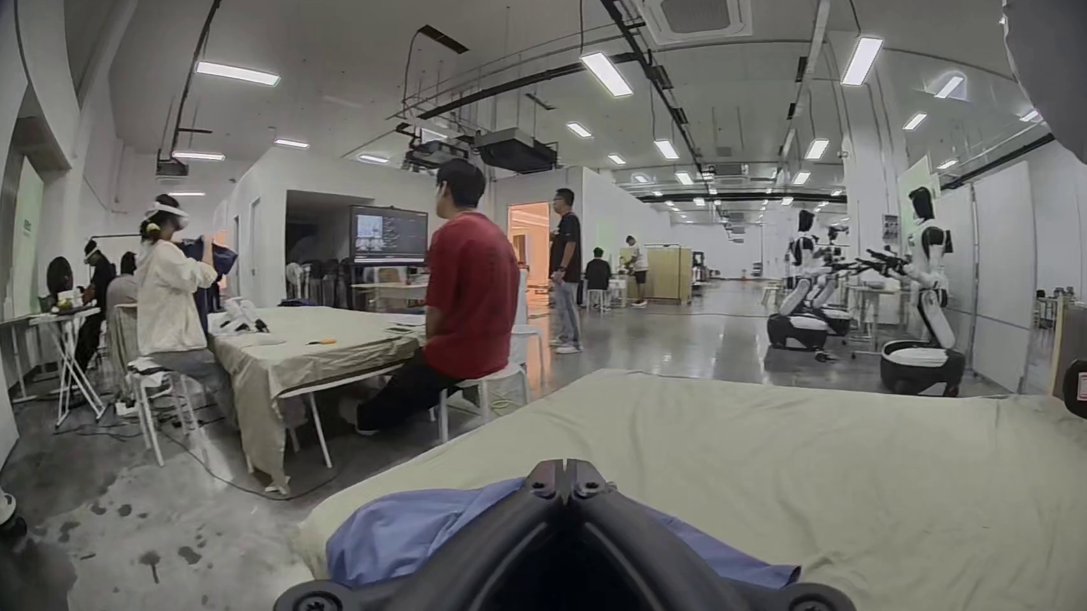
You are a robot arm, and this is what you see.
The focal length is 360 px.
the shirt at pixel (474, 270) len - 0.62 m.
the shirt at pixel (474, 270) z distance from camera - 1.24 m.
